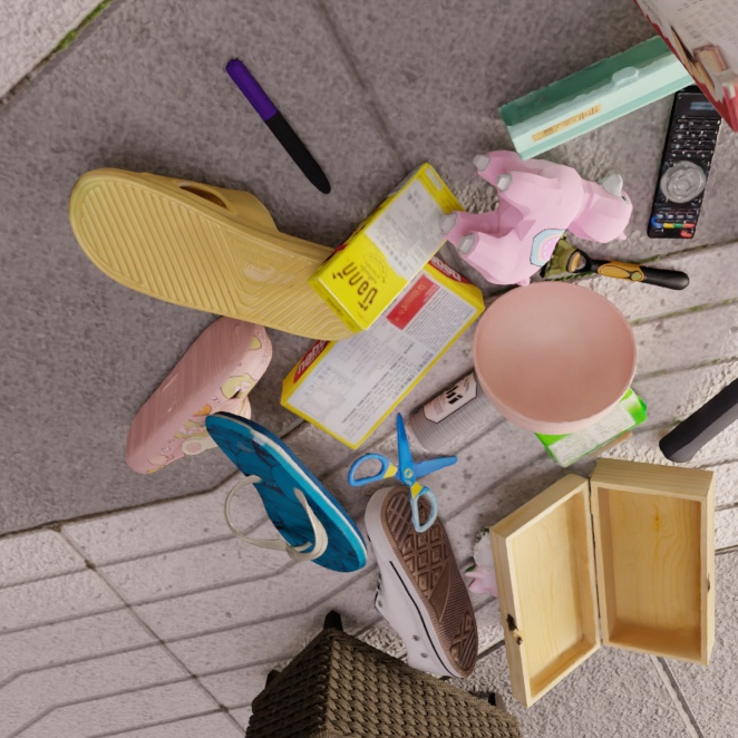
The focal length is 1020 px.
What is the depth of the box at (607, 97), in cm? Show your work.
Edge pixels: (509, 135), (677, 59)
Physical size across the line of sight ≈ 14.4 cm
Size in pixels = √((677 - 509)² + (135 - 59)²) = 184 px
Depth = focal length × physical size / size in pixels = 1020 × 14.4 / 184 = 79.8 cm
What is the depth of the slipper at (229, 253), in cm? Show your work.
Edge pixels: (75, 184), (353, 333)
Physical size across the line of sight ≈ 27.0 cm
Size in pixels = √((353 - 75)² + (333 - 184)²) = 315 px
Depth = focal length × physical size / size in pixels = 1020 × 27.0 / 315 = 87.4 cm
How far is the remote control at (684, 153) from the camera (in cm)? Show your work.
Edge pixels: (697, 86), (665, 238)
Physical size across the line of sight ≈ 13.7 cm
Size in pixels = √((697 - 665)² + (238 - 86)²) = 155 px
Depth = focal length × physical size / size in pixels = 1020 × 13.7 / 155 = 90.2 cm
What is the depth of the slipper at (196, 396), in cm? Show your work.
Edge pixels: (263, 327), (145, 474)
Physical size across the line of sight ≈ 17.7 cm
Size in pixels = √((263 - 145)² + (474 - 327)²) = 189 px
Depth = focal length × physical size / size in pixels = 1020 × 17.7 / 189 = 95.5 cm
